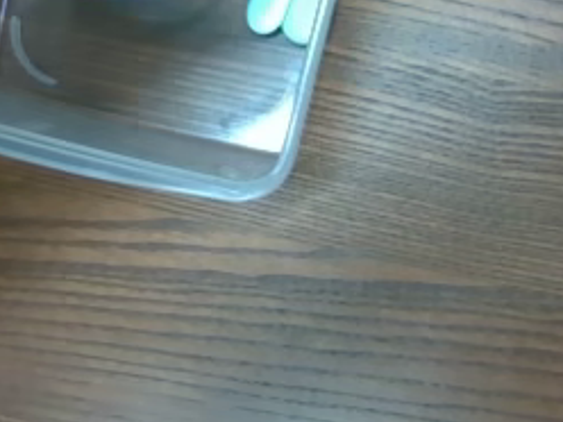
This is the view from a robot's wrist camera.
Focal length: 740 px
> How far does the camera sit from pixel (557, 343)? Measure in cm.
Around 33 centimeters.
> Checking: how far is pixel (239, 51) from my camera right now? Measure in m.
0.35 meters or so.
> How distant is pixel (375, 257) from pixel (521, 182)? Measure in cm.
7 centimeters
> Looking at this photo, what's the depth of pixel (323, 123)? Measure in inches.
Roughly 13 inches from the viewpoint.
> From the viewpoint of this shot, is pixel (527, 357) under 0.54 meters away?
yes
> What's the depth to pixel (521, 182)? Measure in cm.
It's about 33 centimeters away.
